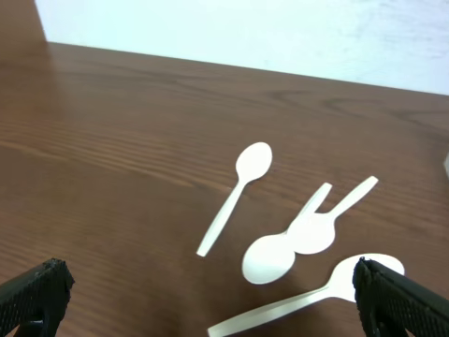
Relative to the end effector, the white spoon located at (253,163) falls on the right.
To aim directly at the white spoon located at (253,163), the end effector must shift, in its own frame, down.
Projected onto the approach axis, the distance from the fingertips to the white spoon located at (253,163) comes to 0.25 m.
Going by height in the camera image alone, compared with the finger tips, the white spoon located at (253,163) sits higher.
